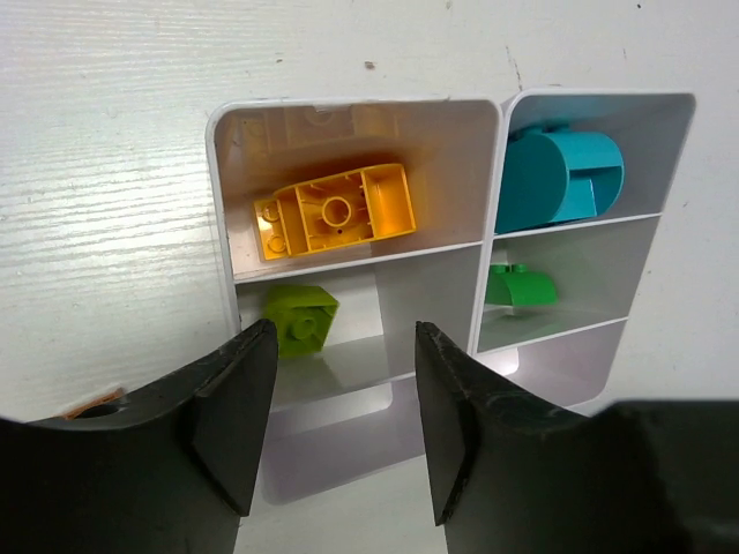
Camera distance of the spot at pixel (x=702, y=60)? 0.376 m
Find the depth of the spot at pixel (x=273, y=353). 0.141 m
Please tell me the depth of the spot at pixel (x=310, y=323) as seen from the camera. 0.231 m
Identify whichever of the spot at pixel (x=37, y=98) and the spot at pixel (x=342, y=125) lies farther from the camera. the spot at pixel (x=37, y=98)
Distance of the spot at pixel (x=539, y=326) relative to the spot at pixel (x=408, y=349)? 0.070 m
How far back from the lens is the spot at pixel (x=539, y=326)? 0.235 m
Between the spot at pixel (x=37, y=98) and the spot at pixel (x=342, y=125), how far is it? 0.171 m
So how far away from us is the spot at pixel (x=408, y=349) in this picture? 0.233 m
